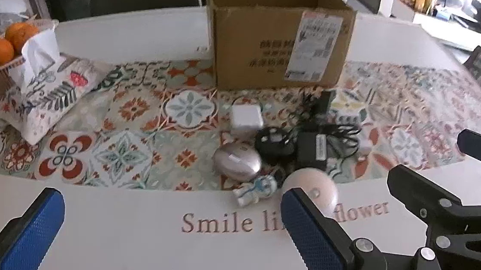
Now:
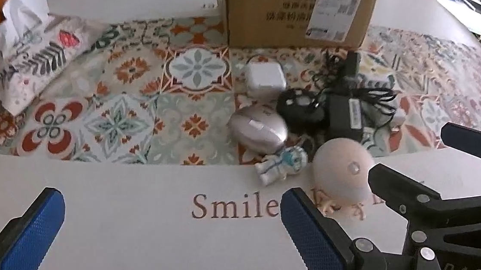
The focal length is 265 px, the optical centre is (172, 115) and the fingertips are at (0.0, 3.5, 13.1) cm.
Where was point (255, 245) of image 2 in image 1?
[232, 254]
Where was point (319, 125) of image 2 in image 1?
[290, 157]
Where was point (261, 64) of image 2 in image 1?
[243, 106]
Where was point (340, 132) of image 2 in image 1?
[306, 163]
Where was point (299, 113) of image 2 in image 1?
[272, 148]
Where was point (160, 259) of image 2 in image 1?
[155, 264]
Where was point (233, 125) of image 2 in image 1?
[216, 158]
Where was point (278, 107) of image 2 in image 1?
[255, 142]
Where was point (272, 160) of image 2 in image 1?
[247, 186]
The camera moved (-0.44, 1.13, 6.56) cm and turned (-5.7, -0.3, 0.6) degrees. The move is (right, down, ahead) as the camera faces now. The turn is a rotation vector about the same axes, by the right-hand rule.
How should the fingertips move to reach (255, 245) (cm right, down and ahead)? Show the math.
In image 1: (232, 254)
Lens distortion: too large to triangulate
Depth ≈ 20.4 cm
Right of the camera ≈ 7.3 cm
Down from the camera ≈ 11.4 cm
From the fingertips = (right, down, depth) - fingertips = (7.3, 11.4, 20.4) - (0.0, 3.5, 13.1) = (7.3, 7.9, 7.3) cm
If I closed now, would that point be between the fingertips? no
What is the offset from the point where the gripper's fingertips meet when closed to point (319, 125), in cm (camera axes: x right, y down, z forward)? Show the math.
In image 1: (290, 157)
Lens distortion: too large to triangulate
Depth ≈ 25.6 cm
Right of the camera ≈ 15.9 cm
Down from the camera ≈ 1.1 cm
From the fingertips = (right, down, depth) - fingertips = (15.9, 1.1, 25.6) - (0.0, 3.5, 13.1) = (15.9, -2.4, 12.5) cm
If I closed now, would that point be between the fingertips? no
